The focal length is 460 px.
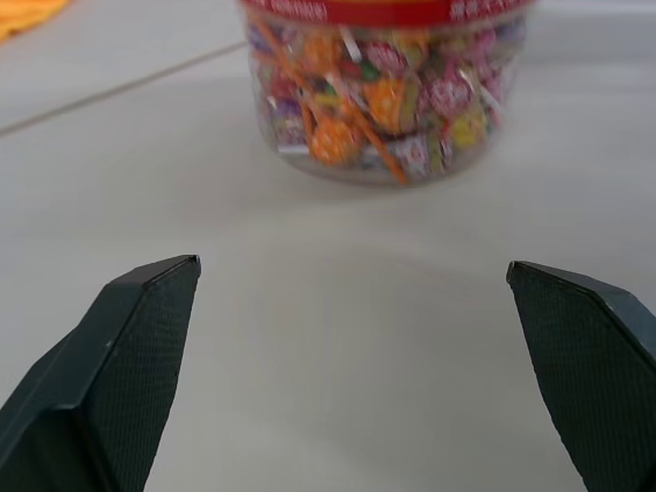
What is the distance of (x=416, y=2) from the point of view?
6.01 inches

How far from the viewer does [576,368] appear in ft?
0.248

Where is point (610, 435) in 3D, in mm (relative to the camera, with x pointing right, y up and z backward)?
(42, -28, -67)

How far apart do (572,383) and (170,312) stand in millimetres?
70

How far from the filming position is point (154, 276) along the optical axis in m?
0.079

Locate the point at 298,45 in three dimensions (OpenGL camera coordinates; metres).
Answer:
(-0.011, 0.077, -0.175)

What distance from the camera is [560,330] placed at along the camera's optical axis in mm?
82

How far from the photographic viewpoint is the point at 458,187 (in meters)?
0.205

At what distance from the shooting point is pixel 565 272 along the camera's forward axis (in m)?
0.088

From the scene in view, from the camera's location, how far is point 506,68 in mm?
188

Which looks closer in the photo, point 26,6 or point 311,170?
point 311,170

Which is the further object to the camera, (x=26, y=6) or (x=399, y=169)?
(x=26, y=6)

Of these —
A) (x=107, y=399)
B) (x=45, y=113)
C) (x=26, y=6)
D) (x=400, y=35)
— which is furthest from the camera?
(x=26, y=6)

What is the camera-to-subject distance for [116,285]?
0.074m

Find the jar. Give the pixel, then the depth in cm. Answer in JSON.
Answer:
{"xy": [386, 70], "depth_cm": 17.1}

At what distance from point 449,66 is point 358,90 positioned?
1.38 inches

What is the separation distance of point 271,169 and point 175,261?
0.438 ft

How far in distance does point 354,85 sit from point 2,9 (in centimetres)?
37.2
